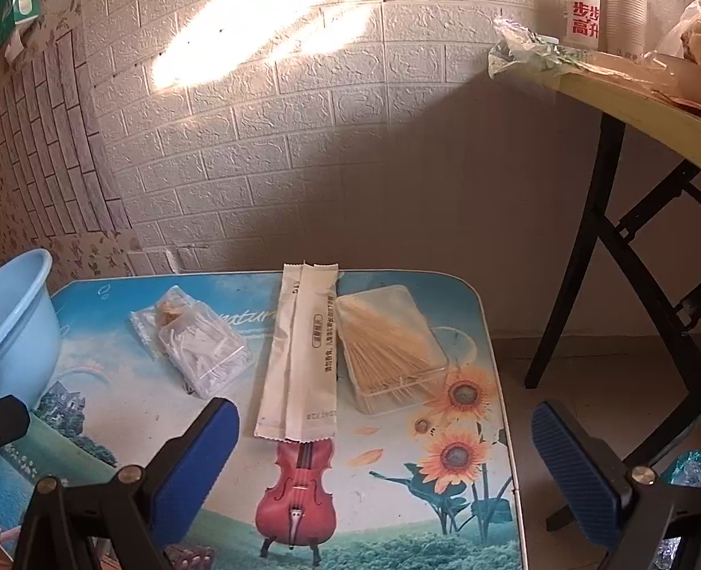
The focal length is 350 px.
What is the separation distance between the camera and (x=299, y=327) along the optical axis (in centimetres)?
26.9

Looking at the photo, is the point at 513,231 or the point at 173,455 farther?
the point at 513,231

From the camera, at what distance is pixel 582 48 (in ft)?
1.207

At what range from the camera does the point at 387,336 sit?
0.745 feet

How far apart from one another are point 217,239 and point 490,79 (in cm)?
68.1

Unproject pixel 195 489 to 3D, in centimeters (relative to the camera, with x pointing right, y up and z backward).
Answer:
(-4.3, -5.4, -7.5)

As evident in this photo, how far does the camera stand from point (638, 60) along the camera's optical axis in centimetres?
33.0

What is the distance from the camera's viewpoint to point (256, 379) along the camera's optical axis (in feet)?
0.809

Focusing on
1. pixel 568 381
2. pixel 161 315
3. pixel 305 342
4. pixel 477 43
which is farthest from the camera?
pixel 568 381

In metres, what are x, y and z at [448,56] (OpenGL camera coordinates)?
(0.154, 0.388, -0.480)

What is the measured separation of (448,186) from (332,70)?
30.7cm

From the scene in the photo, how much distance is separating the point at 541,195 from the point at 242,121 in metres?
0.606

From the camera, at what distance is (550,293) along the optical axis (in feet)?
2.403

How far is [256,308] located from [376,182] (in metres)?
0.426

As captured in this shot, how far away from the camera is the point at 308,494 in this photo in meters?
0.172

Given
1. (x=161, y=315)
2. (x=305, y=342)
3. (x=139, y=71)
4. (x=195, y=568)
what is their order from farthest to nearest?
(x=139, y=71), (x=161, y=315), (x=305, y=342), (x=195, y=568)

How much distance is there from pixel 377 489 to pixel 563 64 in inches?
14.88

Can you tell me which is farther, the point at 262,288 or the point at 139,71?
the point at 139,71

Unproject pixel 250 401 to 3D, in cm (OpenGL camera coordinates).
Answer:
(-7.2, -8.1, -23.0)

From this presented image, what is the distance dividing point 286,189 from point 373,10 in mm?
392

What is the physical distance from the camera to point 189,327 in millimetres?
267

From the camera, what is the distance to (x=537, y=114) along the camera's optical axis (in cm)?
50.5

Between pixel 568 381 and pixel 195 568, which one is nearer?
pixel 195 568
